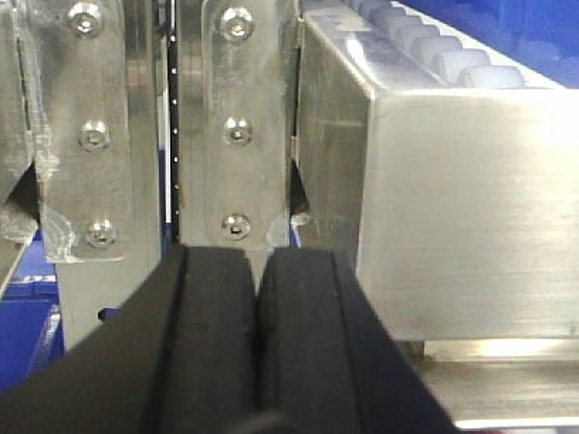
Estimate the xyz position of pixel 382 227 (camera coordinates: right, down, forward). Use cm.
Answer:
(2.3, 0.2, 17.7)

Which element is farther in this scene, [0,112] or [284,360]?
[0,112]

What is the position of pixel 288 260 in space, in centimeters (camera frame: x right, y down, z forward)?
(0.0, 0.6, 10.1)

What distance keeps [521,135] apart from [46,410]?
13.7 centimetres

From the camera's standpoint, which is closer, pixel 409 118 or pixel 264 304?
pixel 264 304

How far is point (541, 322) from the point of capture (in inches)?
7.62

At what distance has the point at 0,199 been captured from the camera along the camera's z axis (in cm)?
25.5

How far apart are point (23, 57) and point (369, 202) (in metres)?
0.155

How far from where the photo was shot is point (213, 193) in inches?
11.83

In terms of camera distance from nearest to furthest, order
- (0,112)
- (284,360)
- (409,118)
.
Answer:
(284,360) < (409,118) < (0,112)

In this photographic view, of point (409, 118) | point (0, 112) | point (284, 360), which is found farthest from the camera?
point (0, 112)

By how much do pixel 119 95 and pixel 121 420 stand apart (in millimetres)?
220

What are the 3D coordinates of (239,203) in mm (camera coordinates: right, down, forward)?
(-22, -6, 306)

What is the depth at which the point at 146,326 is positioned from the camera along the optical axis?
8.3 cm

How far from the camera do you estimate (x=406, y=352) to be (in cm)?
20.8

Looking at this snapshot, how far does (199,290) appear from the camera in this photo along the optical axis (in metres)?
0.094

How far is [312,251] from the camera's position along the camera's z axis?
4.17 inches

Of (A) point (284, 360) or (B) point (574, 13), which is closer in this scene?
(A) point (284, 360)

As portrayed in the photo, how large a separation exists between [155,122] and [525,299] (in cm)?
16.2

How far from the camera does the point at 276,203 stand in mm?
306

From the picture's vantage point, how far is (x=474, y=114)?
169mm

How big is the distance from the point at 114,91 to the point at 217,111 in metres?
0.042

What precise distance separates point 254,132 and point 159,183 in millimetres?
50
